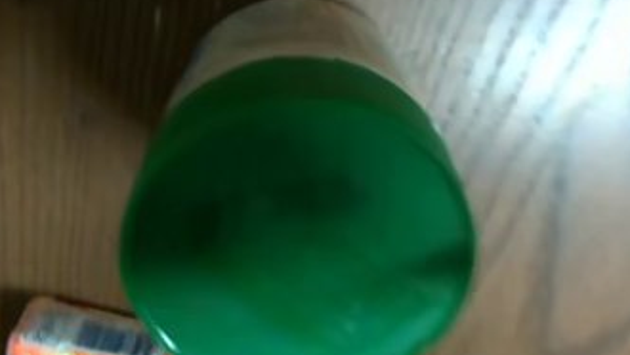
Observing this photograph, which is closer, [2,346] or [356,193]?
[356,193]

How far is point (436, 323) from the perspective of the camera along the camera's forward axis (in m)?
0.11

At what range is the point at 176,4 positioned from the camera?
0.17 meters

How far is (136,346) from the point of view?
206mm

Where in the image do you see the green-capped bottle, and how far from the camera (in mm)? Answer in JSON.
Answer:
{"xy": [294, 237], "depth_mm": 104}

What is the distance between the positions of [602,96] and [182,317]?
5.78 inches

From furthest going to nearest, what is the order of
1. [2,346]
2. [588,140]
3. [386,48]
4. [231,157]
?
[2,346], [588,140], [386,48], [231,157]

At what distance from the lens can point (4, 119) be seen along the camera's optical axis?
0.19m

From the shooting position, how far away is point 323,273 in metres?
0.11

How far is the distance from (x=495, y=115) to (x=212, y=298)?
4.67 inches

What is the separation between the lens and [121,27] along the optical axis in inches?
6.94

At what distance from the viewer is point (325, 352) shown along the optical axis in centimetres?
11.3

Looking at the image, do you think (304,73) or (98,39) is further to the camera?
(98,39)

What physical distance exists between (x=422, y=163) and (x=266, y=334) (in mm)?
42

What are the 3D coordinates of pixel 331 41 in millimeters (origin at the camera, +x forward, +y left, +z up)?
(131, -3, 28)

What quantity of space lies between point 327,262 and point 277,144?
22mm

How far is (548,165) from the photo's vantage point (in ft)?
0.66

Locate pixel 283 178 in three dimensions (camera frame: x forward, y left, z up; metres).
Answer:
(0.101, 0.005, 0.000)
